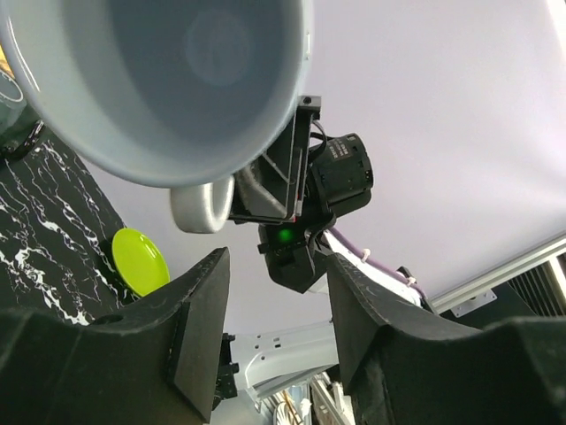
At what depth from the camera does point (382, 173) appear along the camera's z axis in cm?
73.6

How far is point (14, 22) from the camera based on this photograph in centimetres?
9.2

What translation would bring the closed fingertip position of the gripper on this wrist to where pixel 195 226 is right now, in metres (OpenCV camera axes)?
(-0.031, -0.015, -0.019)

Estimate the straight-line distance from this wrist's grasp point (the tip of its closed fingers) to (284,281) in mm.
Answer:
197

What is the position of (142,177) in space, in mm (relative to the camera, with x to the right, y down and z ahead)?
(-44, -12, 107)

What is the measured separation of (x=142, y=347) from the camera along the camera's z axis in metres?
0.05

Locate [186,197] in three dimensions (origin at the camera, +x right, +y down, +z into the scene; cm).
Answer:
(-3.5, -0.6, 12.2)

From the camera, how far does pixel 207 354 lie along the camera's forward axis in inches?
4.04

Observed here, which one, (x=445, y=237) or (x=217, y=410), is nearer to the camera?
(x=217, y=410)

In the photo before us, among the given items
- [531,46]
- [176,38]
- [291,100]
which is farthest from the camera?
[531,46]

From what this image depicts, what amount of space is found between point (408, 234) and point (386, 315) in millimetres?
732

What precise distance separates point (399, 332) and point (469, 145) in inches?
30.47

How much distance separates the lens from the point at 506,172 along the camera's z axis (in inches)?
28.95

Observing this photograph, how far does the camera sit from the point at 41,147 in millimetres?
581

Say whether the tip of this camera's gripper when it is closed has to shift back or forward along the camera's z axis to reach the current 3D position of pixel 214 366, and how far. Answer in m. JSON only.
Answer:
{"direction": "back", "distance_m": 0.034}

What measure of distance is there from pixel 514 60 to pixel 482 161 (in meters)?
0.20

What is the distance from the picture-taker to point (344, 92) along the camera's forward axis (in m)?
0.70

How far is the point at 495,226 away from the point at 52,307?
843 millimetres

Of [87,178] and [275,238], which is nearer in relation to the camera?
[275,238]

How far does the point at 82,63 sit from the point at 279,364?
44.5cm

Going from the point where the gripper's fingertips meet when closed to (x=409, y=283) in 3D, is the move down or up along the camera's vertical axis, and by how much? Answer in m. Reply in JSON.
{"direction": "down", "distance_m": 0.072}

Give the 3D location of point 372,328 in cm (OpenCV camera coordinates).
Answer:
(2.0, 2.6, 7.8)

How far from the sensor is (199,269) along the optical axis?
0.12 metres

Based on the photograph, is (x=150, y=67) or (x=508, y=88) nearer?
(x=150, y=67)

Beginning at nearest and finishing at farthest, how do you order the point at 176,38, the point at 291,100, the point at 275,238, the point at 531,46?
the point at 291,100 → the point at 176,38 → the point at 275,238 → the point at 531,46

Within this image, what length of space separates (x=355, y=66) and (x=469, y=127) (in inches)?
10.61

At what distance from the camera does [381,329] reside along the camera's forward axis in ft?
0.24
